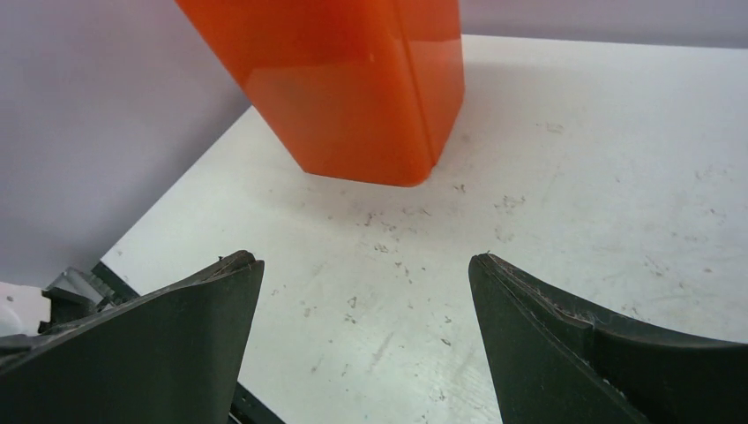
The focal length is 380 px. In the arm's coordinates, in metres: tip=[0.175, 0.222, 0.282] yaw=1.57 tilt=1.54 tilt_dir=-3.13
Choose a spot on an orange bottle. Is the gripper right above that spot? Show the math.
Orange bottle: pixel (344, 66)
Going straight down, the gripper lands at: (459, 405)
Error right in the picture ≈ -0.050 m
Error up in the picture ≈ 0.285 m
Picture right, in the arm's axes = (cos(yaw), sin(yaw)) = (cos(1.57), sin(1.57)) = (0.001, 1.000)
Picture up, in the arm's axes = (-sin(yaw), cos(yaw)) = (-1.000, 0.001)
Move = error right × picture right + error up × picture up = -0.050 × (0.001, 1.000) + 0.285 × (-1.000, 0.001) = (-0.285, -0.050) m
New position = tip + move = (0.175, 0.222) + (-0.285, -0.050) = (-0.110, 0.172) m
Length of the move = √((-0.285)² + (-0.050)²) = 0.289 m
Lined up (within 0.02 m)? 0.289 ≥ 0.02, so no
